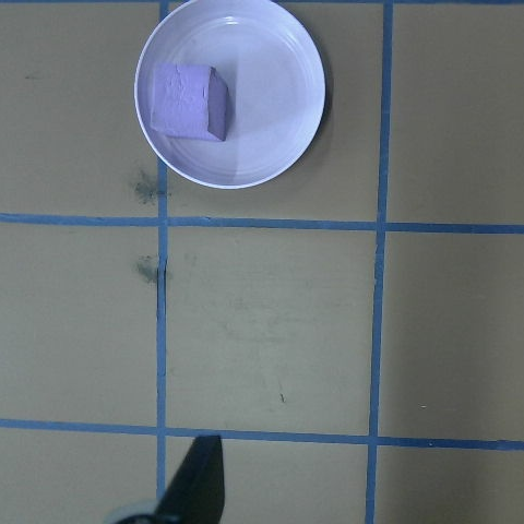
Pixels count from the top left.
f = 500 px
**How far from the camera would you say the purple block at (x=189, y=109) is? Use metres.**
0.485

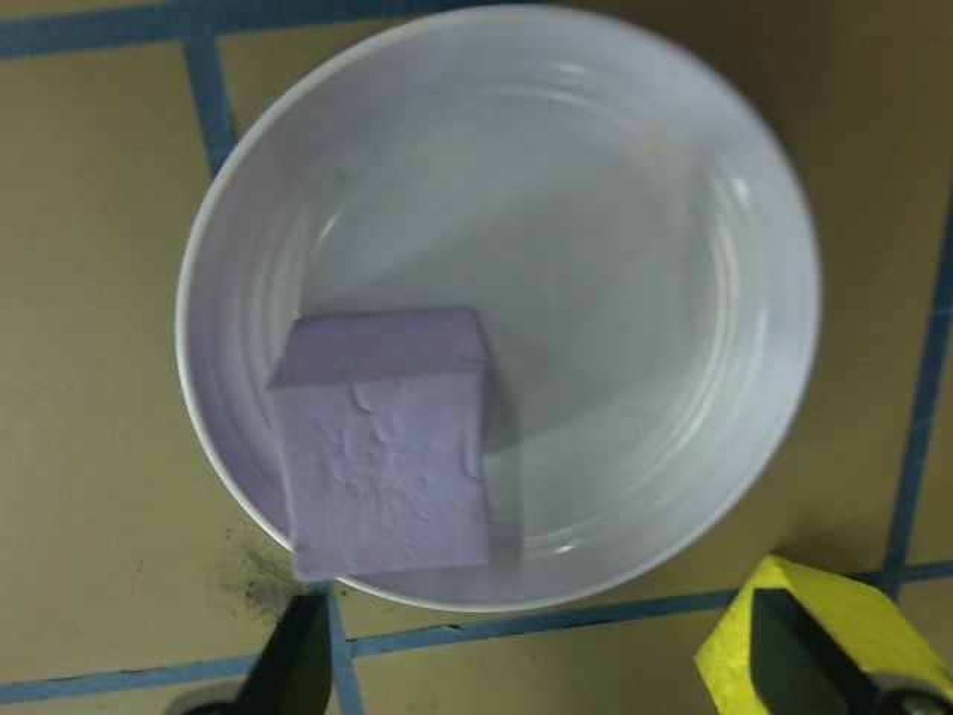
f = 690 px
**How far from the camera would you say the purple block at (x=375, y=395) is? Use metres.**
0.176

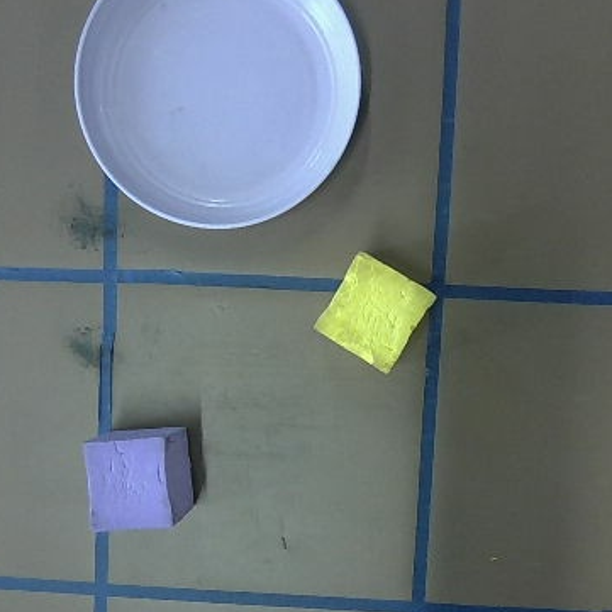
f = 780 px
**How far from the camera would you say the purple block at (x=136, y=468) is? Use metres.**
0.528

